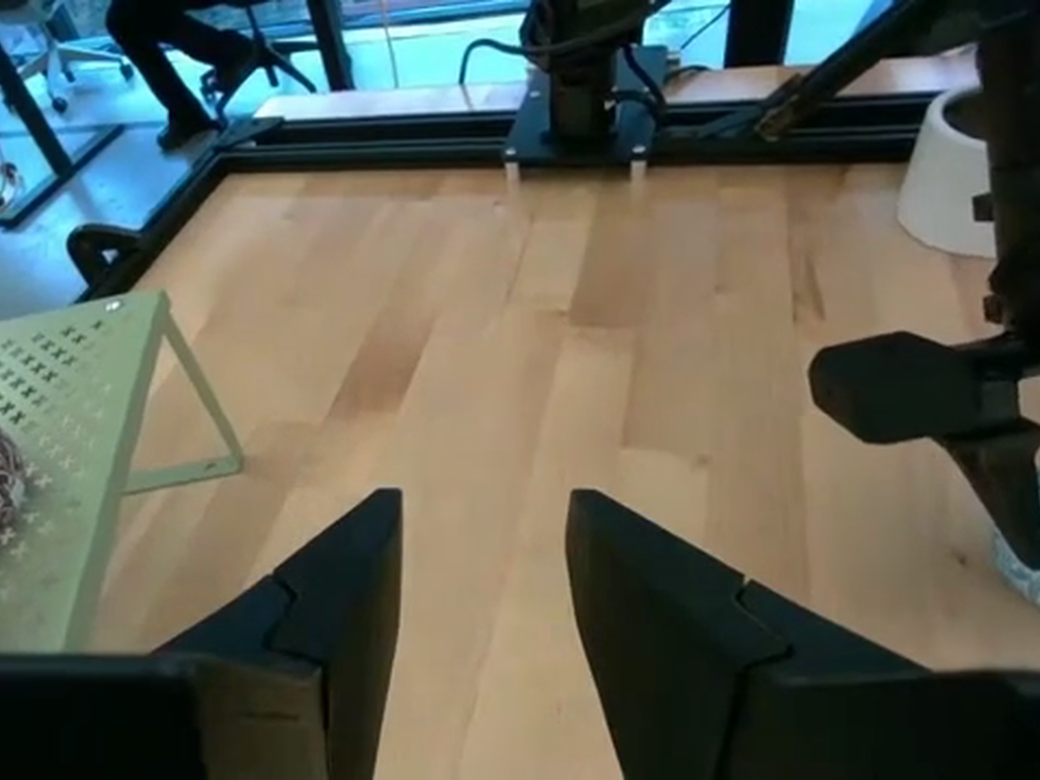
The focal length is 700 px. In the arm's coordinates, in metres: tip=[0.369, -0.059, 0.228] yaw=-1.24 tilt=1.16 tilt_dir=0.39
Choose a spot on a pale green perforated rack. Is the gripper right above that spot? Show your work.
Pale green perforated rack: pixel (24, 412)
Going straight down, the gripper lands: below the image
Offset right in the image: about -0.207 m
Offset up in the image: about 0.158 m
Image right, in the arm's axes = (cos(yaw), sin(yaw)) = (cos(-1.24), sin(-1.24)) = (0.325, -0.946)
Image up, in the arm's axes = (-sin(yaw), cos(yaw)) = (0.946, 0.325)
Move = offset right * image right + offset up * image up = -0.207 * (0.325, -0.946) + 0.158 * (0.946, 0.325) = (0.082, 0.247) m
Goal = tip + move = (0.369, -0.059) + (0.082, 0.247) = (0.451, 0.188) m
Length of the move = sqrt(0.082^2 + 0.247^2) = 0.260 m
Lined up (within 0.02 m)? 0.260 >= 0.02, so no
